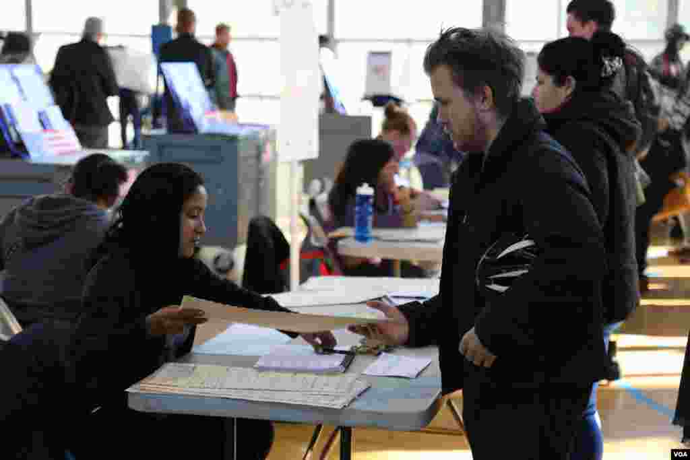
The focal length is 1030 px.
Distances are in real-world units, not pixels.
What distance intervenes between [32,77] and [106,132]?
280cm

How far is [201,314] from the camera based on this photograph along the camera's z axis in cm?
223

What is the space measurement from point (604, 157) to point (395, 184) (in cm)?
242

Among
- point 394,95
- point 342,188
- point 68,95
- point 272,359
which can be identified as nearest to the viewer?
point 272,359

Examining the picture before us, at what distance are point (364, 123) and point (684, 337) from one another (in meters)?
3.25

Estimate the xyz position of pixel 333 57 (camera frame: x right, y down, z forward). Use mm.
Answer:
(-97, -1420, 8438)

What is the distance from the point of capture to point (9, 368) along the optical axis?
7.45 ft

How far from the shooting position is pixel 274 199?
8.98 metres

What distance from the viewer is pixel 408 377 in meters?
2.26

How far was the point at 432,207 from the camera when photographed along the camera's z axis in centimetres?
586

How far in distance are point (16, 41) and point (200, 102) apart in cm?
239

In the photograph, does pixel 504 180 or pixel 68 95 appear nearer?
pixel 504 180

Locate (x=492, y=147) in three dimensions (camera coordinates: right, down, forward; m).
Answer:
(0.26, -0.15, 1.84)

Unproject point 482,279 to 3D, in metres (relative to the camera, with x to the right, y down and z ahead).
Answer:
(0.25, 0.09, 1.83)

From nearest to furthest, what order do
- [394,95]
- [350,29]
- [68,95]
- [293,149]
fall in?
[293,149] < [68,95] < [394,95] < [350,29]

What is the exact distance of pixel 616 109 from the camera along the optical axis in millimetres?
2969

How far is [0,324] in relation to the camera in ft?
8.95

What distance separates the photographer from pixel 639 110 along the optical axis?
4777 mm

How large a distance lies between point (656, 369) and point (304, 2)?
280 centimetres

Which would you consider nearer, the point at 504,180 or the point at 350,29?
the point at 504,180

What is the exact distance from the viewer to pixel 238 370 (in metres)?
2.27

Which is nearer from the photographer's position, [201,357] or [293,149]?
[201,357]

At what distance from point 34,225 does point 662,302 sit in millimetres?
4593
